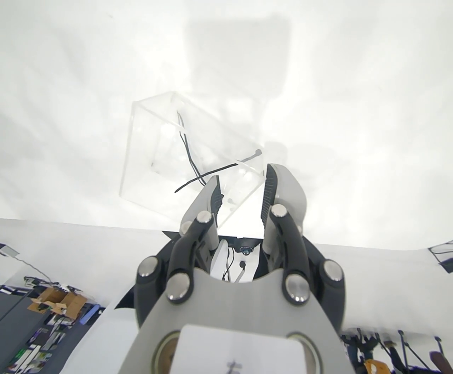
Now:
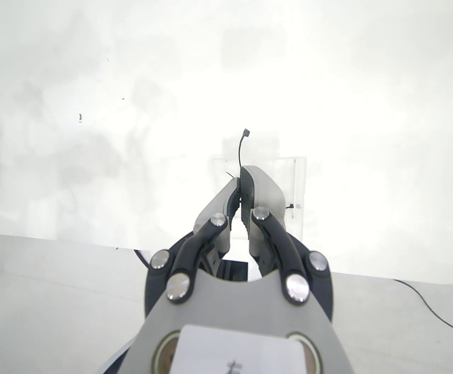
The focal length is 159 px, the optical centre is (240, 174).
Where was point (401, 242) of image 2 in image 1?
[377, 220]
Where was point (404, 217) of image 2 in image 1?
[389, 199]
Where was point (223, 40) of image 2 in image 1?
out of view
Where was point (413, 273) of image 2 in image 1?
[380, 244]
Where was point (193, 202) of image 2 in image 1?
[148, 184]
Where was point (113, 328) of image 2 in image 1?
[134, 250]
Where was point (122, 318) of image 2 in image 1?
[139, 244]
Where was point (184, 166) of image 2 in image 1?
[121, 143]
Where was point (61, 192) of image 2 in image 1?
out of view
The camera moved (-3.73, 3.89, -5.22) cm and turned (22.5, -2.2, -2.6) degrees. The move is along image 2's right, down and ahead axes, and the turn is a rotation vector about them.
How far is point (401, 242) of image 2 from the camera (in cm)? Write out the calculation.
Same point in image 1: (377, 220)
Lens distortion: small
Corrected for the turn = (377, 220) rotated by (-22.5, 2.2, 2.6) degrees = (420, 314)
Shift in y = 314 - 242 = 72 px
Pixels from centre = 314 - 174 = 140 px
Depth = (focal length * move down - pixels from centre * move ahead) / shift = (159 * 3.89 - 140 * (-5.22)) / 72 = (618.51 - (-730.8)) / 72 = 1349.31 / 72 = 18.7 cm
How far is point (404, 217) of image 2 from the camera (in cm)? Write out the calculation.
Same point in image 1: (389, 199)
Lens distortion: small
Corrected for the turn = (389, 199) rotated by (-22.5, 2.2, 2.6) degrees = (425, 283)
Shift in y = 283 - 217 = 66 px
Pixels from centre = 283 - 174 = 109 px
Depth = (focal length * move down - pixels from centre * move ahead) / shift = (159 * 3.89 - 109 * (-5.22)) / 66 = (618.51 - (-568.98)) / 66 = 1187.49 / 66 = 18.0 cm
